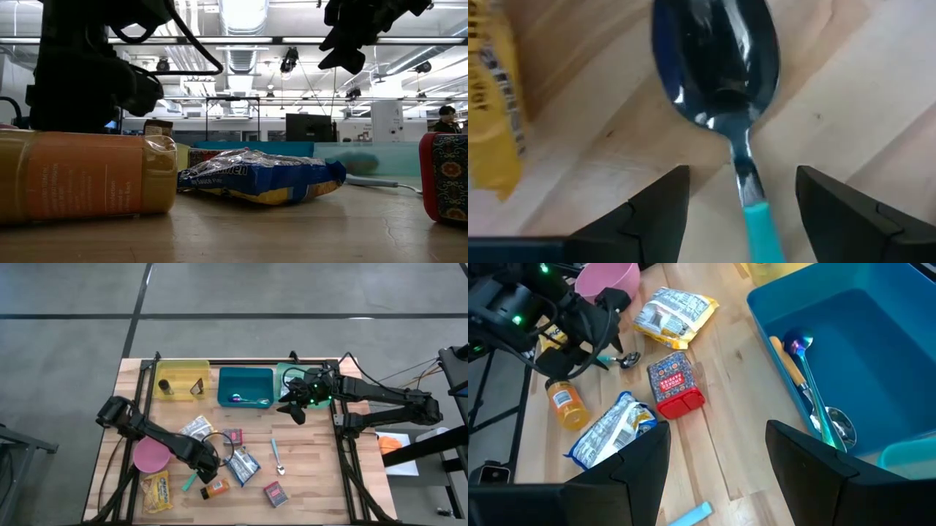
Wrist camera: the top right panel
The distance from the gripper fingertips to the teal-handled spoon @ <722, 81> is what, in cm? Round it. Number only. 4
